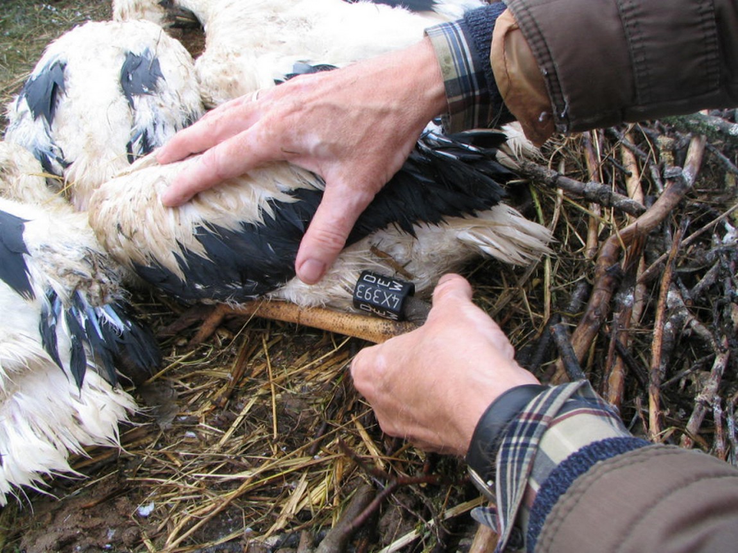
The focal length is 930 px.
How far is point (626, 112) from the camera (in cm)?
51.8
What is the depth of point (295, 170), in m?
0.577
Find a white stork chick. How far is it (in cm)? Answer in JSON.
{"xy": [281, 212], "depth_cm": 58.8}
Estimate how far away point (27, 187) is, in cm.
69.5
